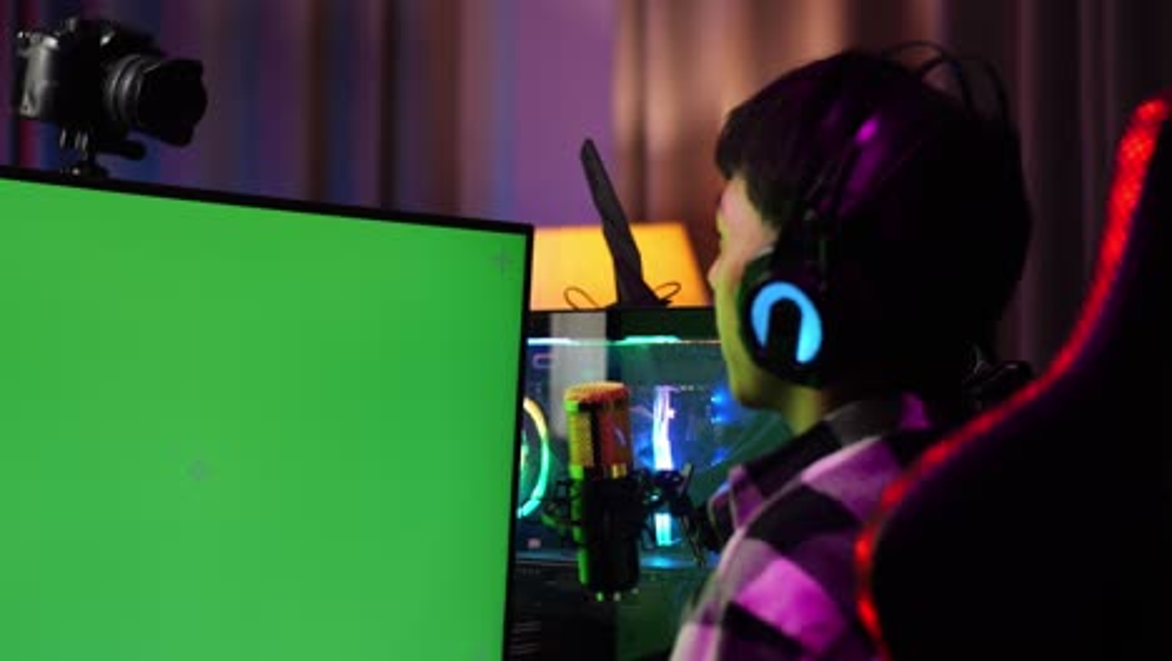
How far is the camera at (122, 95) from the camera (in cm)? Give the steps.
Opposite edges: (13, 95), (207, 95)
Actual size ≈ 15.3 cm
Size in pixels = 207 - 13 = 194 px
Focal length ≈ 2800 px
Distance from the camera = focal length × actual size / size in pixels = 2800 × 15.3 / 194 = 220.8 cm
